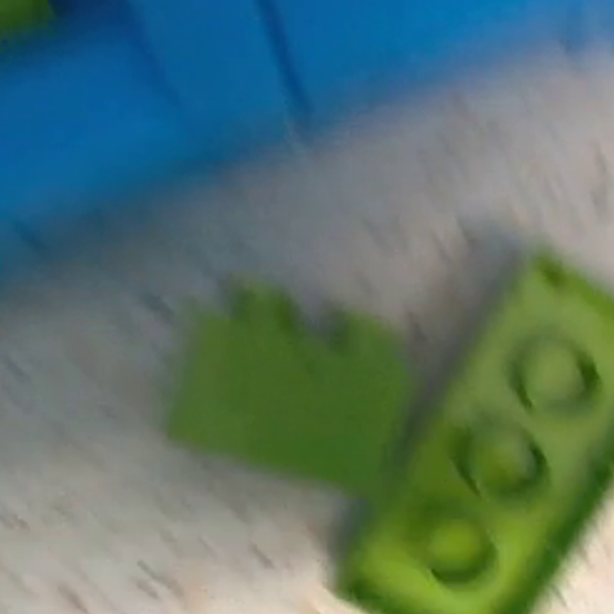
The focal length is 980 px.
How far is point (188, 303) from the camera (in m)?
0.164
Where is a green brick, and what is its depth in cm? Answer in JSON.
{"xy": [570, 375], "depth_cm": 15.8}
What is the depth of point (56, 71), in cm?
10.7
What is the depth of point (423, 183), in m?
0.165
